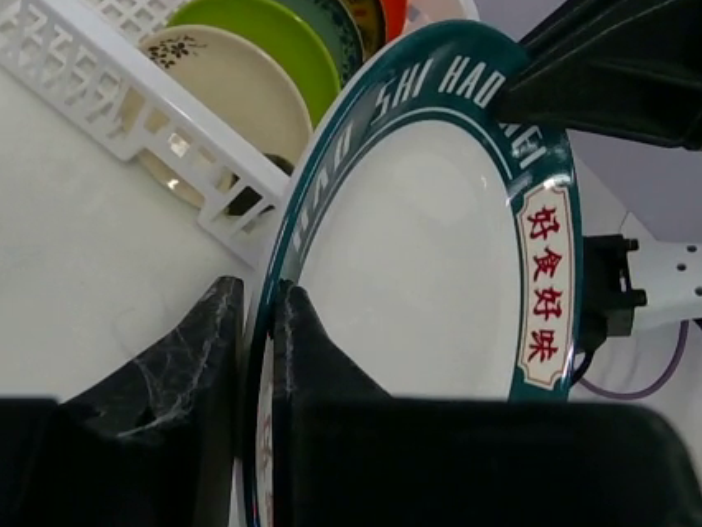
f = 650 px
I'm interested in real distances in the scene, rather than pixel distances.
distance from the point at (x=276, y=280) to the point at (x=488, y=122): 127 mm
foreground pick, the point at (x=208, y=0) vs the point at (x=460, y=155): the point at (x=460, y=155)
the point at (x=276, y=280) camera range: 136 mm
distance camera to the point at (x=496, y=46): 206 mm
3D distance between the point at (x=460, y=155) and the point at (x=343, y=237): 65 mm
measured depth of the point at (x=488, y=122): 232 mm
